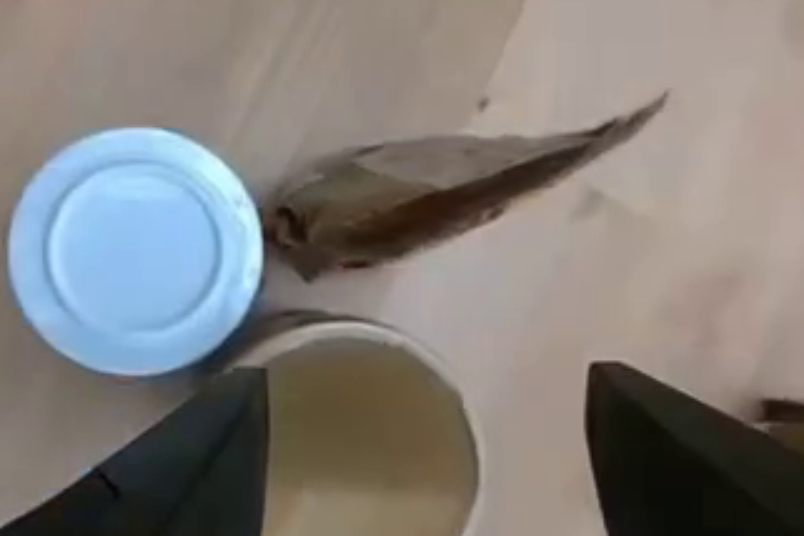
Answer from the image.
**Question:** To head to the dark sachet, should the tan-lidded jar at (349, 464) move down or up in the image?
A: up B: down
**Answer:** A: up

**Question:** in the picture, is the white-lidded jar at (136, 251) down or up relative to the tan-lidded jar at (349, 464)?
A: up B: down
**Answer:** A: up

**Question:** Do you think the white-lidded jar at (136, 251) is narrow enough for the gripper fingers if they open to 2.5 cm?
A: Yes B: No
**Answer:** B: No

